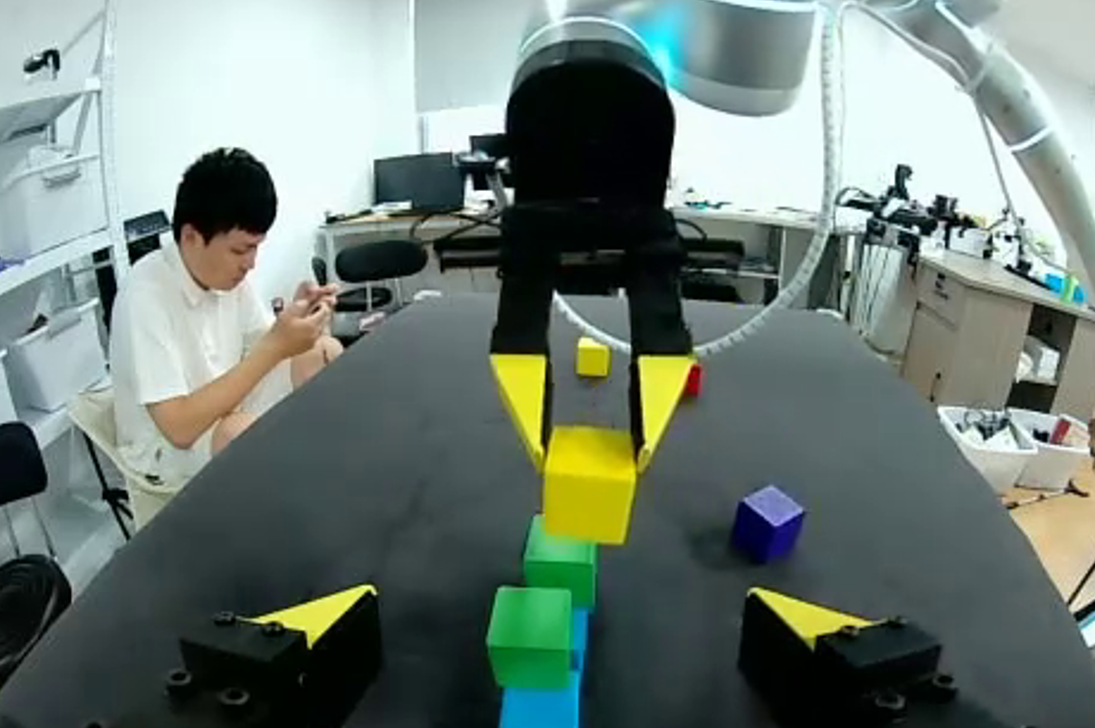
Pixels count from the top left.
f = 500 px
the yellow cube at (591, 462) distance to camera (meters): 0.171
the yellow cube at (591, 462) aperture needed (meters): 0.031
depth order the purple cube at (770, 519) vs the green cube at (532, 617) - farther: purple cube
